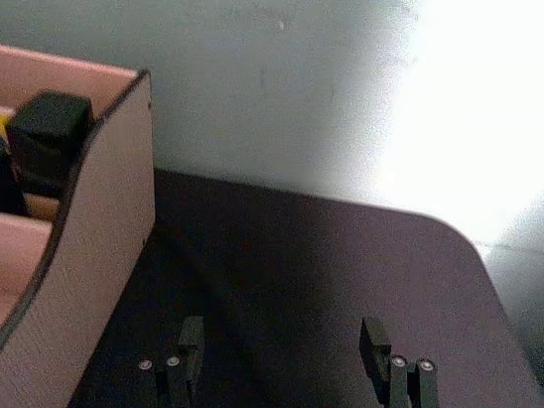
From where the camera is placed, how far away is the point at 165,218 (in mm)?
340

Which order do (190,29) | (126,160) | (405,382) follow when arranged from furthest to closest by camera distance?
(190,29), (126,160), (405,382)

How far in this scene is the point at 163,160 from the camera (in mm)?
407

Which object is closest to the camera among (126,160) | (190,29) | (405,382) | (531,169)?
(405,382)

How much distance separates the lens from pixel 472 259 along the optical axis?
0.371 metres

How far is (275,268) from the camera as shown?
1.055 ft

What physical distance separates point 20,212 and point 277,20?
9.13 inches

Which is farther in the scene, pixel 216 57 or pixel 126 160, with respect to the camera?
pixel 216 57

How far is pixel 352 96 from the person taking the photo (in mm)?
353

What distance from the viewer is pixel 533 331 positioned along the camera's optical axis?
0.591 metres

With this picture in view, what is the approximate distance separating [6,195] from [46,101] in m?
0.057

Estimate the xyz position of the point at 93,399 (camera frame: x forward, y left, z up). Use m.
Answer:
(0.225, 0.104, -0.115)

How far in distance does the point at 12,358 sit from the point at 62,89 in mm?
176

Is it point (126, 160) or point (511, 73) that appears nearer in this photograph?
point (126, 160)

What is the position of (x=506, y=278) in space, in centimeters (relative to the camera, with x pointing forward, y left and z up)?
(51.3, -30.7, -9.8)

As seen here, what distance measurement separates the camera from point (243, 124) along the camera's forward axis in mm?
375

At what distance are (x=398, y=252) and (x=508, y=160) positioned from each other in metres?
0.152

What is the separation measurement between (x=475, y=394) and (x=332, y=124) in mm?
246

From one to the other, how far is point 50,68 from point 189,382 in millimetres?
219

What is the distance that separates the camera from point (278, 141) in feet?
1.267

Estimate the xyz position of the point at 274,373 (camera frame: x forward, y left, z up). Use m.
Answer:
(0.259, -0.002, -0.113)

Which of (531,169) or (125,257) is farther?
(531,169)

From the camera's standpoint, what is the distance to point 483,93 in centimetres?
34.6
